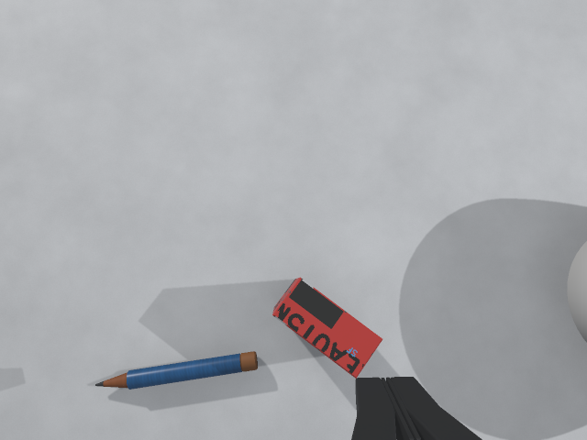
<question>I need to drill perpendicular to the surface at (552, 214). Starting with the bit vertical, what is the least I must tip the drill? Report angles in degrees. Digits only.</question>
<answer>0</answer>
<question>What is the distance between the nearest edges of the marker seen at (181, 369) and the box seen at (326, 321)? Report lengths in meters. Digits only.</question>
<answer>0.035</answer>
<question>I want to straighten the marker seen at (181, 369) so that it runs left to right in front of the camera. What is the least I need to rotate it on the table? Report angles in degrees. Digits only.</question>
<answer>8</answer>
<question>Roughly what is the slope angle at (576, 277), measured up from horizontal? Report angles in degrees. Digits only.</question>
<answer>75</answer>
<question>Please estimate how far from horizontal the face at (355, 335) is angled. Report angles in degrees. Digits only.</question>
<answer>0</answer>
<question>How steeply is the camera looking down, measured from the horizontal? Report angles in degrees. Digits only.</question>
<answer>81</answer>
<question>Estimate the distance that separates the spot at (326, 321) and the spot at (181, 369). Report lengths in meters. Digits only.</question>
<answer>0.130</answer>
